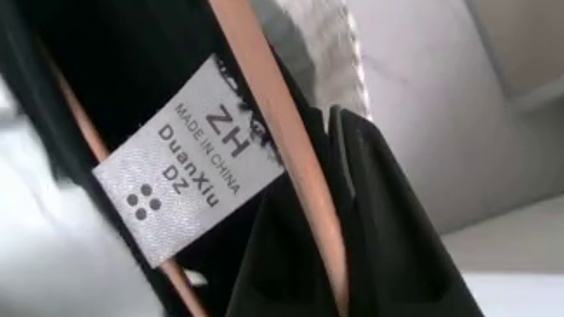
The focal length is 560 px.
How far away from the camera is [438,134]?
1277 mm

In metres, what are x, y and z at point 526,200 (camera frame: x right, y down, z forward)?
(0.573, 0.097, 1.315)

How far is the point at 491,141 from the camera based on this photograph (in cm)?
131.6

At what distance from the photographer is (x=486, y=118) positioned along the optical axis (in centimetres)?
132.3

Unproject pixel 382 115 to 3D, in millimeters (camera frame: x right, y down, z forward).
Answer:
(223, -97, 1240)

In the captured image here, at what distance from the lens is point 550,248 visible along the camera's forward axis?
2.297 ft

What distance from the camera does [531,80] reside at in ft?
4.21

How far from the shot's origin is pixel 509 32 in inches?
50.90

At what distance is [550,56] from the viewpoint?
122.1 cm

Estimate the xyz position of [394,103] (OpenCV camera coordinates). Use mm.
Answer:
(253, -126, 1259)

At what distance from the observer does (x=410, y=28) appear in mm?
1311

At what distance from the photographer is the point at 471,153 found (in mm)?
1294
